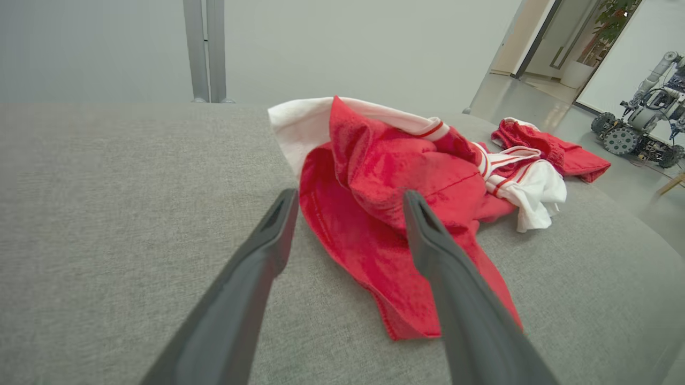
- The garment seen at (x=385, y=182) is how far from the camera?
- Maybe 16.3 centimeters.
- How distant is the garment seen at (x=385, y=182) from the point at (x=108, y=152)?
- roughly 24.5 centimeters
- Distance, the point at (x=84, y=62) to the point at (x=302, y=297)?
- Just about 68.1 centimeters.
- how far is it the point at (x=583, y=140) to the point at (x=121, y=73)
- Just about 292.1 centimeters.
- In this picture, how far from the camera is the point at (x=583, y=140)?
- It's 208.9 centimeters away.
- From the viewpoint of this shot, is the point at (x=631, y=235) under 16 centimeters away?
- no
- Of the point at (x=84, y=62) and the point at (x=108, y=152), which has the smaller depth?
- I'd say the point at (x=108, y=152).
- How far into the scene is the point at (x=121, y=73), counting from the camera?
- Its depth is about 54.0 centimeters.
